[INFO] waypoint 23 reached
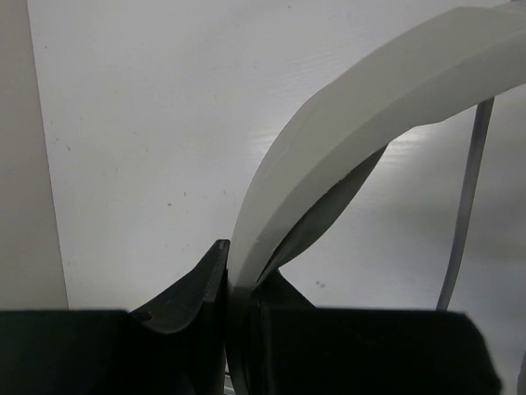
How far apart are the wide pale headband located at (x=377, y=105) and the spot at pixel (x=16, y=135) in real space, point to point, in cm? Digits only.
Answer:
52.6
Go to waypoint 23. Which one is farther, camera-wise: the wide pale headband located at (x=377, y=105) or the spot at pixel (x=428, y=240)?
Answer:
spot at pixel (x=428, y=240)
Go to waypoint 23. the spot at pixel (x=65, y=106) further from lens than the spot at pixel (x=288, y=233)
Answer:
Yes
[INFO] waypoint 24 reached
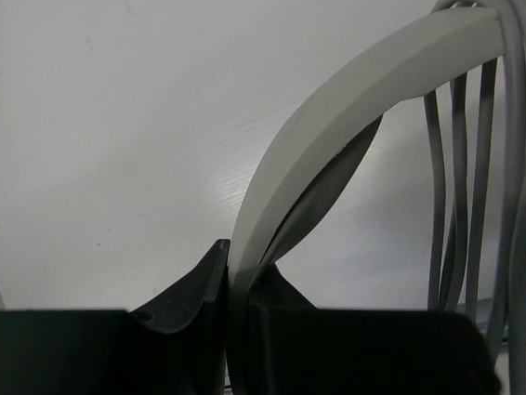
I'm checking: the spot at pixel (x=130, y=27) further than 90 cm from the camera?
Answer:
No
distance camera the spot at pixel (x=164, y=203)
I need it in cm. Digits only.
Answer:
39.2
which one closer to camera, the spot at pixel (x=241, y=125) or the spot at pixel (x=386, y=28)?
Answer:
spot at pixel (x=386, y=28)
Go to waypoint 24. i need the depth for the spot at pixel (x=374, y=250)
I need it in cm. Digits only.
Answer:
31.9
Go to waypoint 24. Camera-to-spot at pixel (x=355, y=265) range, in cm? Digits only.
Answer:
32.6
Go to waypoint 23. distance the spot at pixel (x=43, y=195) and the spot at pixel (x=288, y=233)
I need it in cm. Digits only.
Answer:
51.6
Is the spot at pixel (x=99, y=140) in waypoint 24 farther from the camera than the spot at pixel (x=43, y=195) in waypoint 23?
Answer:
No
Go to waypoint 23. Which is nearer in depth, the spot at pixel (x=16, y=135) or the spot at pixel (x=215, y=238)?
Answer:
spot at pixel (x=215, y=238)
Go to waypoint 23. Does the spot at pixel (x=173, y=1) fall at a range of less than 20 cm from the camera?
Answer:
No
